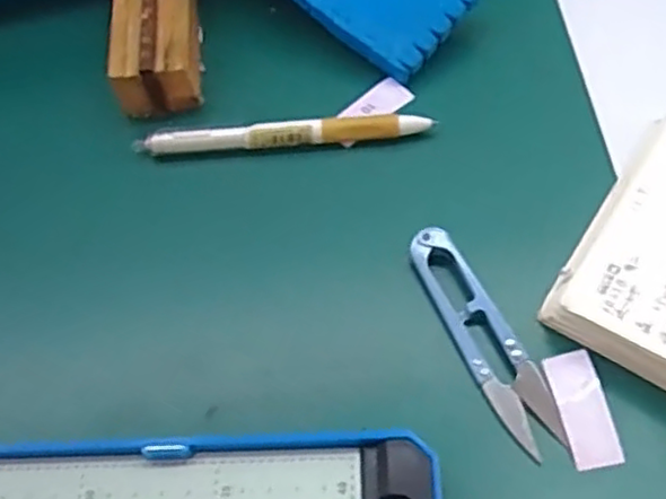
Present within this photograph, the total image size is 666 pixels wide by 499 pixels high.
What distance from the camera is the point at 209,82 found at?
0.408 meters

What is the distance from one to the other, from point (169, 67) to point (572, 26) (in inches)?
8.39

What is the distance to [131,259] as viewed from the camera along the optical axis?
808 millimetres

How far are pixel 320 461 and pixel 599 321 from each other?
119mm

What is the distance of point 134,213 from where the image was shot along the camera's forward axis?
759 millimetres

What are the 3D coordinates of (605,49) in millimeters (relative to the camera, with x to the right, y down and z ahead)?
(144, -106, 402)

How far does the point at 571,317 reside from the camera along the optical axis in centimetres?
30.4

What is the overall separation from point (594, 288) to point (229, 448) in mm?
155

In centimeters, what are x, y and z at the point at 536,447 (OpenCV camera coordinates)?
(7.7, 7.5, 29.2)

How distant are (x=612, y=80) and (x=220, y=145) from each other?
7.94 inches

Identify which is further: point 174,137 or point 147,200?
point 147,200

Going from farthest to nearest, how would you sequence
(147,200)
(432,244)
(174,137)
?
(147,200), (174,137), (432,244)

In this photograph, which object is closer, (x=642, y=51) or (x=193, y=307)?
(x=642, y=51)

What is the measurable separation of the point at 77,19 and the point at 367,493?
0.398m

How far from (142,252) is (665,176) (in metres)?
0.591

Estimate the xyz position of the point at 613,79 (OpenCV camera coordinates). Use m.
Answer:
(0.144, -0.087, 0.392)

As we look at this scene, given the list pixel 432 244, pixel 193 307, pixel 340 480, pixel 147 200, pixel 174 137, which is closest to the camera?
pixel 340 480

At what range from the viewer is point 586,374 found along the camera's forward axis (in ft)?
1.001

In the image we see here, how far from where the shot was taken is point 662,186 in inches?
12.99

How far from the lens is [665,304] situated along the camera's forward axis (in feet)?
0.977

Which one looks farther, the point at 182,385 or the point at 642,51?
the point at 182,385

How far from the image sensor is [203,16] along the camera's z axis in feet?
1.342

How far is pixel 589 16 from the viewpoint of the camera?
0.412m
